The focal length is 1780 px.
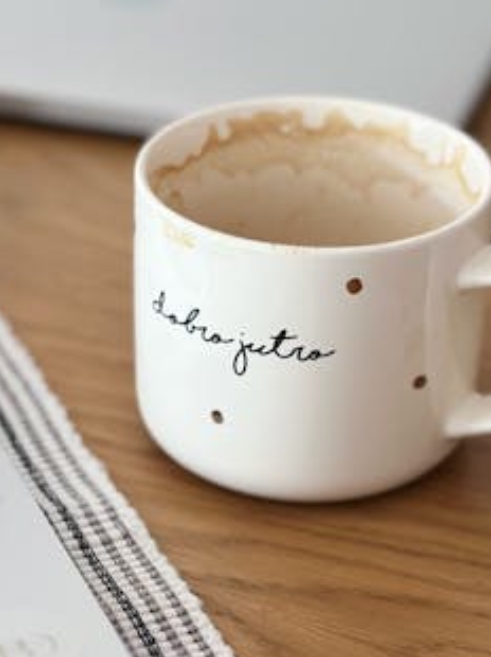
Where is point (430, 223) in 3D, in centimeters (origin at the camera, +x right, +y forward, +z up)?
(6, 62, 4)

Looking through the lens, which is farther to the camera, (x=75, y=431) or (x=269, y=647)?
(x=75, y=431)

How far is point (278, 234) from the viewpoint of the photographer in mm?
647

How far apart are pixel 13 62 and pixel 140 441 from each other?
30 cm

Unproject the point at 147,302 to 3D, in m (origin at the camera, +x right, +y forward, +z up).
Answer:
(-0.03, 0.59, 0.01)

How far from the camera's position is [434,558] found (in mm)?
571

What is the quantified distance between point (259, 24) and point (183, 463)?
36 centimetres

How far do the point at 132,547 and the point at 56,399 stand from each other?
98 millimetres

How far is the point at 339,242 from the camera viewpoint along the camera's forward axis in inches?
25.5

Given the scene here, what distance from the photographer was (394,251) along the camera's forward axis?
54 cm

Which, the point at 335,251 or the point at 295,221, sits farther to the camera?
the point at 295,221

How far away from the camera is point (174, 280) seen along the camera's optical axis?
567mm

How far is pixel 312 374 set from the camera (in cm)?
56

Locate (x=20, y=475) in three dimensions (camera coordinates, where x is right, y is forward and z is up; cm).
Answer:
(-7, 56, -5)

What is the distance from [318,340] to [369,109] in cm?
12

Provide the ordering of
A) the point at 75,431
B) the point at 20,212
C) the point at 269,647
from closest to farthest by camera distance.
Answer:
1. the point at 269,647
2. the point at 75,431
3. the point at 20,212

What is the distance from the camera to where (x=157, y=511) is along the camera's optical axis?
0.59m

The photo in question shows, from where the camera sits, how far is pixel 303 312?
547 millimetres

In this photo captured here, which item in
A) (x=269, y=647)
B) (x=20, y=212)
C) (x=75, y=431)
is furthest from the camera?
(x=20, y=212)

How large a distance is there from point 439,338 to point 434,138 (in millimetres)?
86

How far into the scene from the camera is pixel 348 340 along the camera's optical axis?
1.81 feet

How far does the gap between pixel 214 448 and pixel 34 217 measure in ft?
0.77

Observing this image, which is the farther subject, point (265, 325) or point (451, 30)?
point (451, 30)
